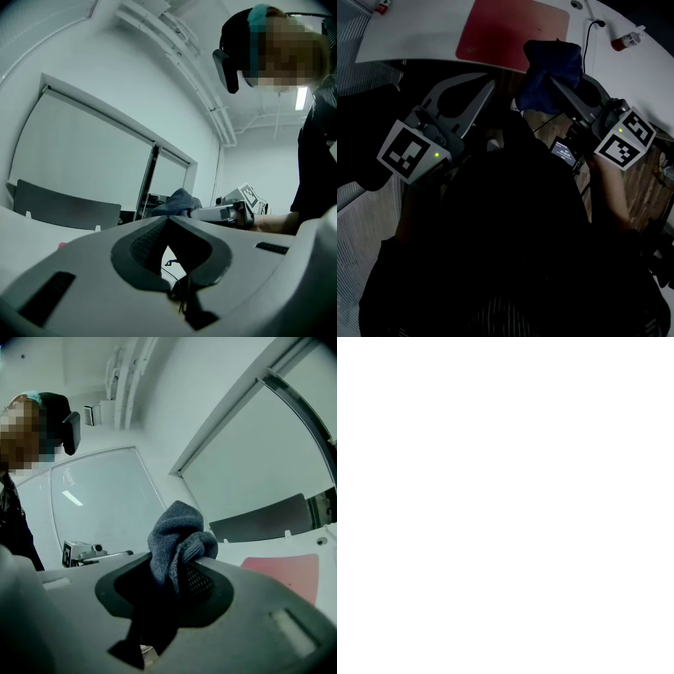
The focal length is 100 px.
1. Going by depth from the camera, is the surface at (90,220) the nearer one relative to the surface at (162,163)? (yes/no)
Yes
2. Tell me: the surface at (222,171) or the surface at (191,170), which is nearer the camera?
The surface at (191,170)
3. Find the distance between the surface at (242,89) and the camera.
Approx. 4.7 ft
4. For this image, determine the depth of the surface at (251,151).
Approx. 6.8 ft
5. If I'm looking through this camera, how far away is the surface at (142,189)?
Approx. 3.8 ft
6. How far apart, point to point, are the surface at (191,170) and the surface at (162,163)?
Approx. 1.9 ft
